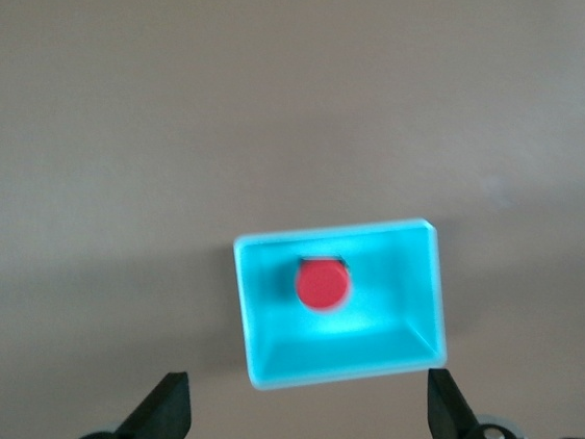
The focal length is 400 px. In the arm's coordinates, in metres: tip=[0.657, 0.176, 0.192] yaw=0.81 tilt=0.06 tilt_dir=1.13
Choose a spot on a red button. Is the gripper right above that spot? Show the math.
Red button: at (321, 286)
Going straight down, the gripper lands at: (311, 303)
Error right in the image ≈ 0.007 m
Error up in the image ≈ 0.012 m
Image right, in the arm's axes = (cos(yaw), sin(yaw)) = (cos(0.81), sin(0.81)) = (0.689, 0.724)
Image up, in the arm's axes = (-sin(yaw), cos(yaw)) = (-0.724, 0.689)
Move = error right × image right + error up × image up = 0.007 × (0.689, 0.724) + 0.012 × (-0.724, 0.689) = (-0.004, 0.013) m
Target = tip + move = (0.657, 0.176) + (-0.004, 0.013) = (0.653, 0.189) m
Distance to move = √((-0.004)² + 0.013²) = 0.014 m
Lined up (within 0.02 m)? 0.014 < 0.02, so yes
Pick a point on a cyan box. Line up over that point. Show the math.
Cyan box: at (250, 315)
Going straight down, the gripper lands at: (311, 303)
Error right in the image ≈ -0.046 m
Error up in the image ≈ -0.012 m
Image right, in the arm's axes = (cos(yaw), sin(yaw)) = (cos(0.81), sin(0.81)) = (0.689, 0.724)
Image up, in the arm's axes = (-sin(yaw), cos(yaw)) = (-0.724, 0.689)
Move = error right × image right + error up × image up = -0.046 × (0.689, 0.724) + (-0.012) × (-0.724, 0.689) = (-0.023, -0.042) m
Target = tip + move = (0.657, 0.176) + (-0.023, -0.042) = (0.634, 0.134) m
Distance to move = √((-0.023)² + (-0.042)²) = 0.048 m
Lined up before moving (within 0.02 m)? 0.048 ≥ 0.02, so no
